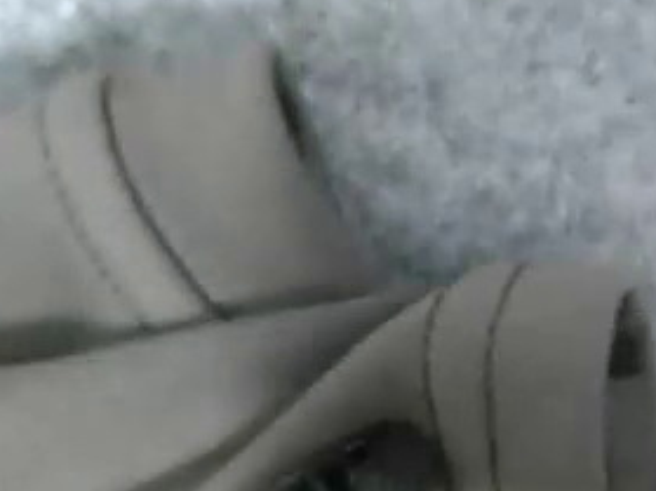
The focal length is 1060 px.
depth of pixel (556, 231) Around 5.2in.
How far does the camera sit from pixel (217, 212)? It's roughly 5.1in from the lens.
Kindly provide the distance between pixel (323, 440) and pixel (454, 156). approx 1.5in
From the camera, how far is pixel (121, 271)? That's 5.2in.
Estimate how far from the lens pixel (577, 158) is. Around 5.1in.
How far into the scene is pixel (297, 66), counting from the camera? 5.3in from the camera.
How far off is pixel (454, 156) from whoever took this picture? Approximately 5.3in.
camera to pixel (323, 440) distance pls Depth: 5.2in.
